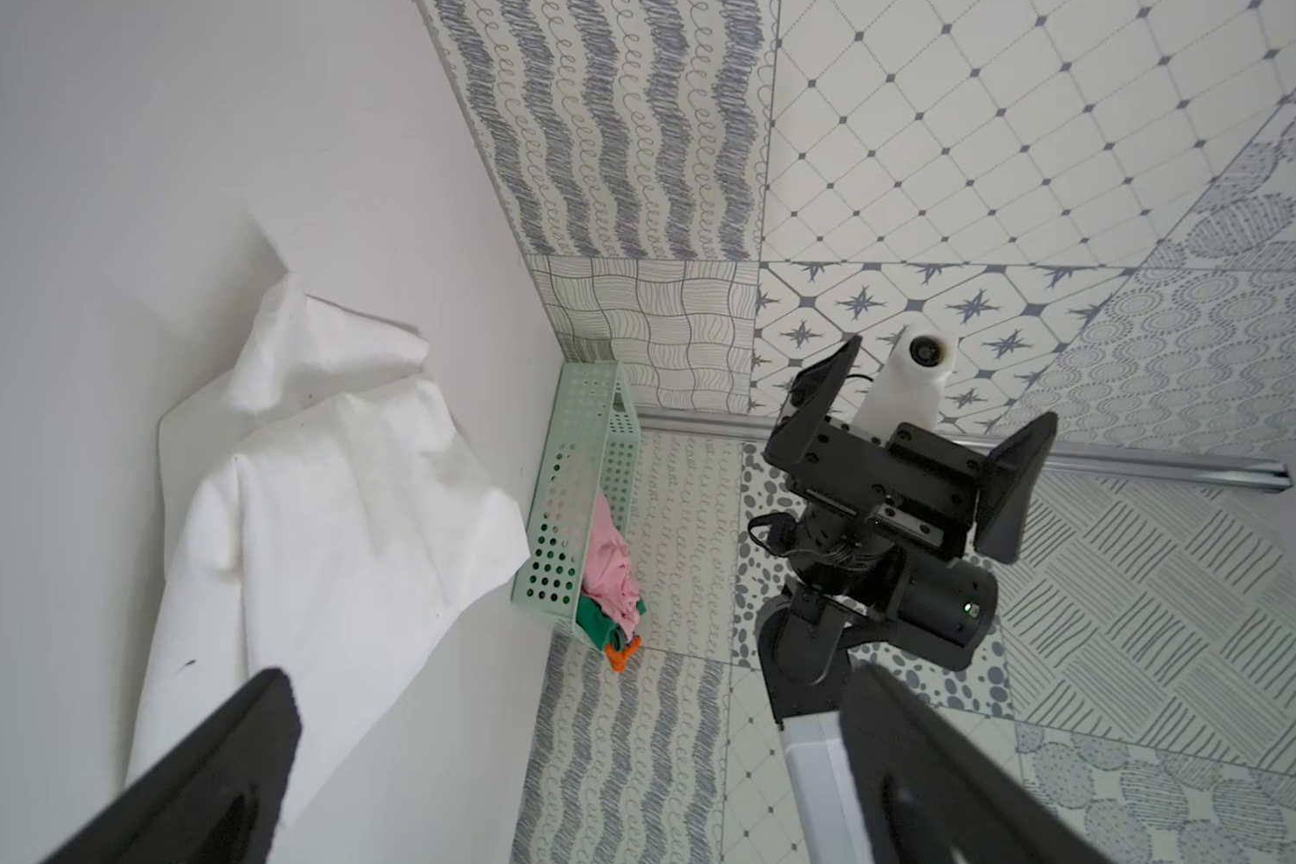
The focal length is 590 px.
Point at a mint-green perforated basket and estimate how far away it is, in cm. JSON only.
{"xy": [591, 453], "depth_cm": 75.2}
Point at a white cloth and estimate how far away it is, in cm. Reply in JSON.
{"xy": [347, 529], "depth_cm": 31.1}
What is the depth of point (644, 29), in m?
0.45
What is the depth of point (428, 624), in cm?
38.1
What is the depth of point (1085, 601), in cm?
77.5
